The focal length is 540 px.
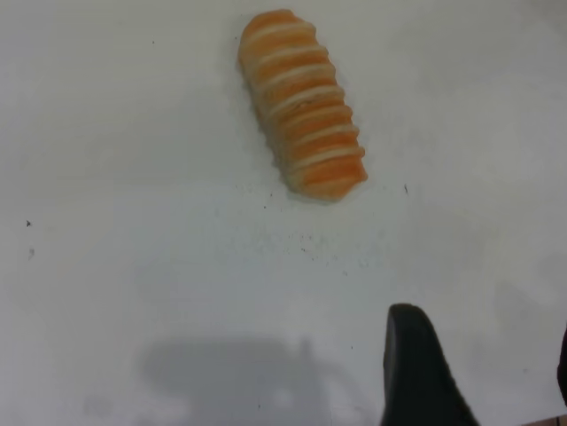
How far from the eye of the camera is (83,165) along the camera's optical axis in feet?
1.29

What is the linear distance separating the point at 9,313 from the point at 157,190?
0.13 metres

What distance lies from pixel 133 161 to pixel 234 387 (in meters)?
0.18

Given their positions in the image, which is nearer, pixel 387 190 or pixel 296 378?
pixel 296 378

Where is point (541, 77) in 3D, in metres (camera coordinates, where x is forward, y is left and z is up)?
(0.450, -0.207, 0.117)

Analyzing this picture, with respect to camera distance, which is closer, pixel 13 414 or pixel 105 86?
pixel 13 414

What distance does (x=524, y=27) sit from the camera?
460 millimetres

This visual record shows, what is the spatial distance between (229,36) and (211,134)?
8.3cm

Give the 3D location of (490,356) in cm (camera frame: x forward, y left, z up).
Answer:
(39.1, -14.4, -9.8)

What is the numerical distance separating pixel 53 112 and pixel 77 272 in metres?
0.12

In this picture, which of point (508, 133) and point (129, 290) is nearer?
point (129, 290)

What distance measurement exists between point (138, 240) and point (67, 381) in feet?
0.34

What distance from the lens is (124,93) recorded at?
409 millimetres

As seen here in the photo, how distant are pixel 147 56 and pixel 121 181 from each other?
101 mm

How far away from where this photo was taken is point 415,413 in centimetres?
8.3

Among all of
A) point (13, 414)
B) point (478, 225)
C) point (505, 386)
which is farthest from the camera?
point (478, 225)

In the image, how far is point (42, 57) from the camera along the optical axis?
40.9 centimetres

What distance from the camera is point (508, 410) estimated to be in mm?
384

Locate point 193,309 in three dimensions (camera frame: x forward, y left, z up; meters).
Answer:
(0.376, 0.066, -0.062)

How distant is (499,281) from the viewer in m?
0.41

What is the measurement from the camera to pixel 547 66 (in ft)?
1.49

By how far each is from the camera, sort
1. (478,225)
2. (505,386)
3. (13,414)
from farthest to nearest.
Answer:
(478,225) → (505,386) → (13,414)

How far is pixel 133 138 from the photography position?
40.1 centimetres
